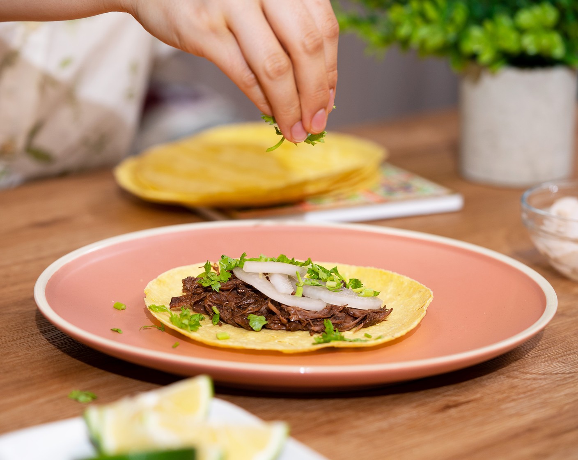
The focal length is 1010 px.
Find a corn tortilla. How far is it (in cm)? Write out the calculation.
Position in the image: (301, 341)
Opposite edges: (151, 313), (426, 308)
Apparent size = sqrt((426 - 151)**2 + (313 - 308)**2) = 275 px
Real size ~ 14.2 cm
Distance from the camera = focal length * real size / apparent size = 1010 * 14.2 / 275 = 52.2 cm
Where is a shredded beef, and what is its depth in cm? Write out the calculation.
Position in the image: (269, 308)
Opposite edges: (172, 298), (382, 320)
Apparent size = sqrt((382 - 172)**2 + (320 - 298)**2) = 211 px
Real size ~ 10.8 cm
Distance from the camera = focal length * real size / apparent size = 1010 * 10.8 / 211 = 51.7 cm
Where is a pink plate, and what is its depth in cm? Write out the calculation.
Position in the image: (434, 346)
Opposite edges: (34, 293), (556, 305)
Apparent size = sqrt((556 - 34)**2 + (305 - 293)**2) = 522 px
Real size ~ 27.2 cm
Distance from the camera = focal length * real size / apparent size = 1010 * 27.2 / 522 = 52.6 cm
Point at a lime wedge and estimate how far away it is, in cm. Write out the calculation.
Position in the image: (147, 413)
Opposite edges: (90, 435), (212, 390)
Apparent size = sqrt((212 - 90)**2 + (435 - 390)**2) = 130 px
Real size ~ 5.0 cm
Distance from the camera = focal length * real size / apparent size = 1010 * 5.0 / 130 = 38.8 cm
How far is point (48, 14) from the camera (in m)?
0.59
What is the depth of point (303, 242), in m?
0.62
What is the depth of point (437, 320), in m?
0.52
